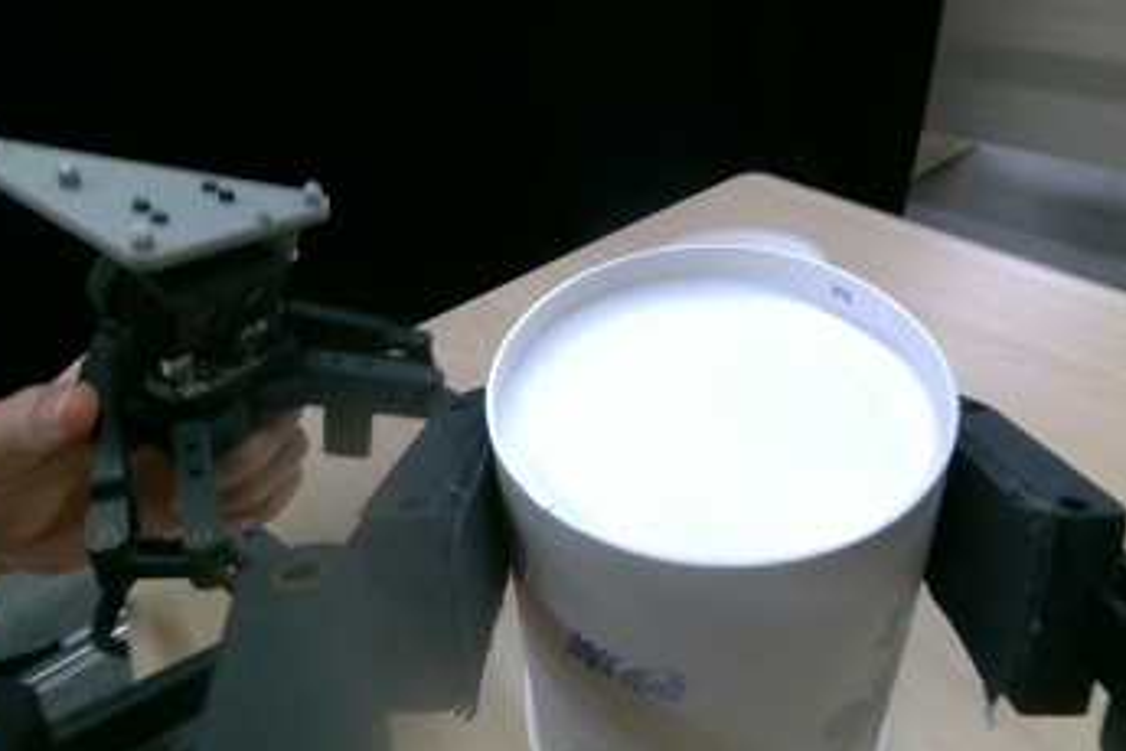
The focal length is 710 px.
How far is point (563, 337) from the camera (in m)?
0.093
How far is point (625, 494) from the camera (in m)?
0.077
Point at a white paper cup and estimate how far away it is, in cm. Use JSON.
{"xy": [726, 399], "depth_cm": 8.6}
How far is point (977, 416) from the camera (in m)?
0.091
